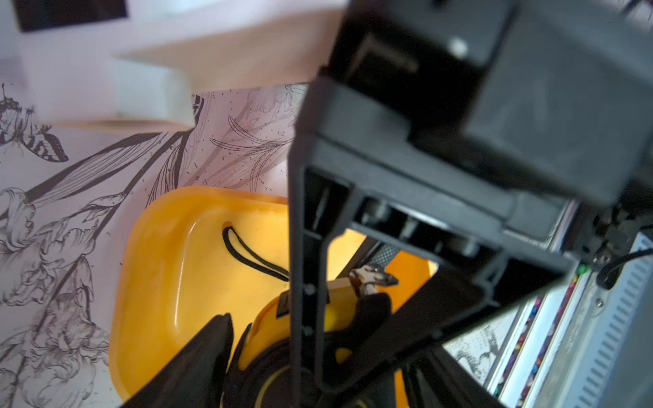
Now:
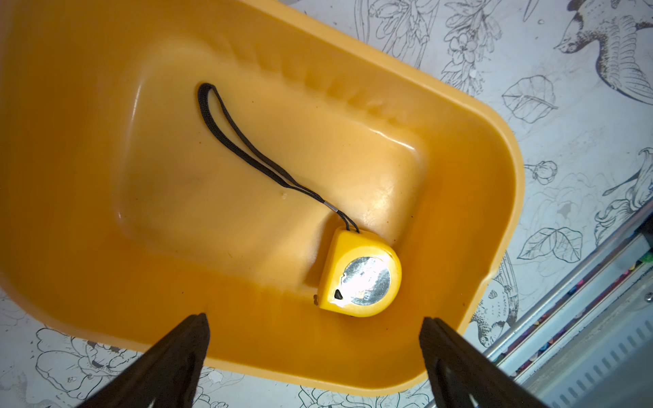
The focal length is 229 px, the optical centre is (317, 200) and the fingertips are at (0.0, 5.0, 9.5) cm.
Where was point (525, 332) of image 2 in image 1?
[511, 358]
